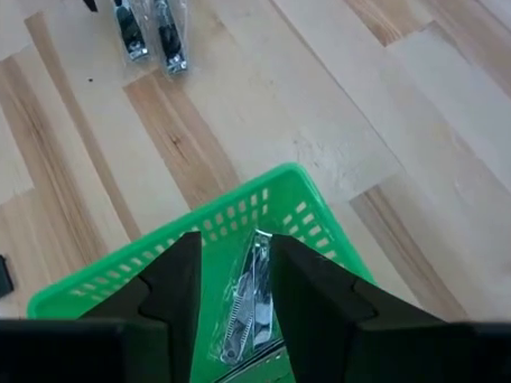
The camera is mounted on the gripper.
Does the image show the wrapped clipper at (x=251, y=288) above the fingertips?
No.

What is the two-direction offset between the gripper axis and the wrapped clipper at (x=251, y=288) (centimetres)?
Right by 1.8 centimetres / down by 7.7 centimetres.

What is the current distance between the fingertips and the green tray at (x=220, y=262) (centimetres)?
12.0 centimetres.

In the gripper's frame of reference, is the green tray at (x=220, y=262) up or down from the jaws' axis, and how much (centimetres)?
Down by 6.9 centimetres.

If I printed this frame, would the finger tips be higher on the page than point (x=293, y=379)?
Yes.

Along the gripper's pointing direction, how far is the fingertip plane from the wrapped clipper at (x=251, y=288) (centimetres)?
8.2 centimetres.

